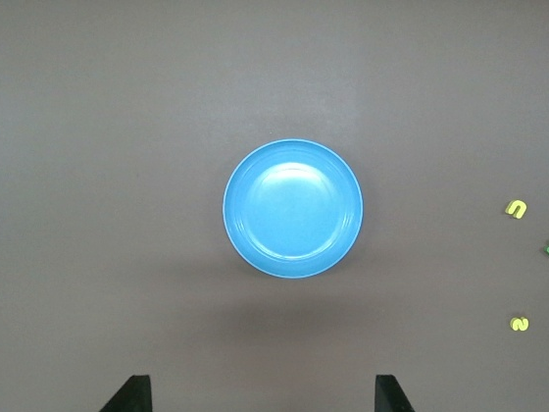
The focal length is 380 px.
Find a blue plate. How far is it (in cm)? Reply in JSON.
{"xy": [292, 208], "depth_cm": 55.5}
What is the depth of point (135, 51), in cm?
52.1
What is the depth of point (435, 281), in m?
0.58
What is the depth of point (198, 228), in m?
0.56
